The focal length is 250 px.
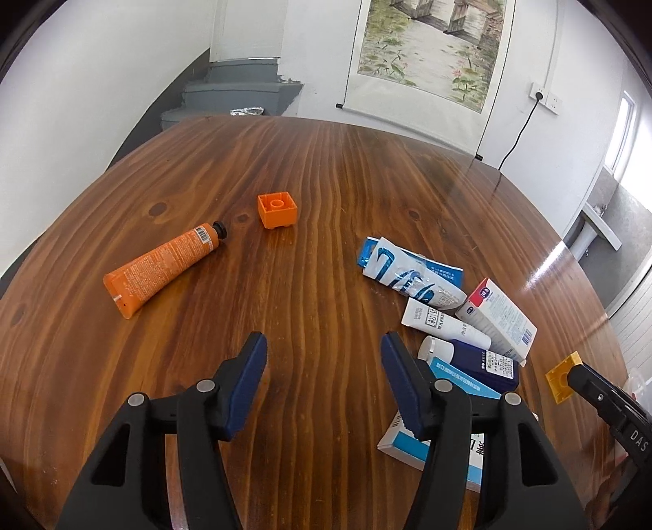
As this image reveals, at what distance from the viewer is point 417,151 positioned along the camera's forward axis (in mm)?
510

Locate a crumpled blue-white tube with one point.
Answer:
[408, 273]

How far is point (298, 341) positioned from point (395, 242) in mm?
150

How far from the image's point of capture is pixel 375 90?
3.274 ft

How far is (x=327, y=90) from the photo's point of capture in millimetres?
1111

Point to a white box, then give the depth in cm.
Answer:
(499, 316), 16.9 cm

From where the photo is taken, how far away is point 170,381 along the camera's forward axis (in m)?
0.129

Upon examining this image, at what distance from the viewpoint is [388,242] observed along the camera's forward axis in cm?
19.7

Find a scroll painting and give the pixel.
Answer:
(428, 53)

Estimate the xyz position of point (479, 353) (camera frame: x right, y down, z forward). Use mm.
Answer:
(113, 58, 148)

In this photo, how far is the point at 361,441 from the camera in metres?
0.123

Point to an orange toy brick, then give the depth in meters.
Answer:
(278, 209), 0.233 meters

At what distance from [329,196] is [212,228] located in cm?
15.3

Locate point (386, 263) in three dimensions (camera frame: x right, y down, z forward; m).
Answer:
(0.052, -0.007, 0.197)

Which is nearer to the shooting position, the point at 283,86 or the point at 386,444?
the point at 386,444

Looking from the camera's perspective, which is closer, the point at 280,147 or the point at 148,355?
the point at 148,355

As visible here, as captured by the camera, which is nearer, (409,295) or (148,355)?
(148,355)

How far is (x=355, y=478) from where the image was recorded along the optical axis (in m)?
0.107

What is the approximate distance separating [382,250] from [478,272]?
0.137m

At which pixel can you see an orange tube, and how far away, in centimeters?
[163,267], 16.4 centimeters

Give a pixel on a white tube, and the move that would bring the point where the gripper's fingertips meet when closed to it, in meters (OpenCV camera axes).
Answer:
[440, 322], offset (0.089, 0.002, 0.040)

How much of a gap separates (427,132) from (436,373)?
123.4 cm

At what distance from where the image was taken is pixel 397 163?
42.3 cm
